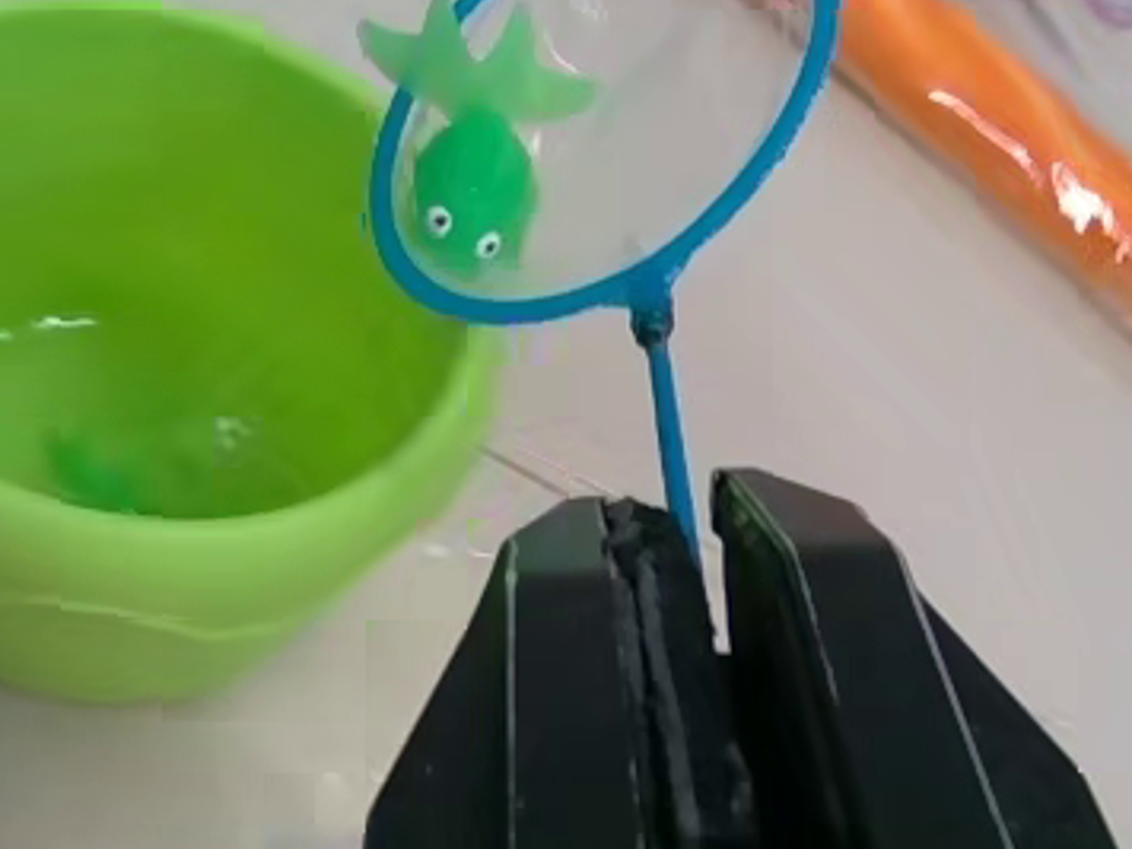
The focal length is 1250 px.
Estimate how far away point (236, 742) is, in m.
0.259
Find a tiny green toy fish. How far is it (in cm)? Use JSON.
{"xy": [475, 201], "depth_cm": 18.0}
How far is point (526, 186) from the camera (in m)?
0.178
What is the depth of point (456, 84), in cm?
18.4
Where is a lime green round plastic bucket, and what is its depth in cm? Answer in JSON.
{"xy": [65, 306], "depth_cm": 26.0}
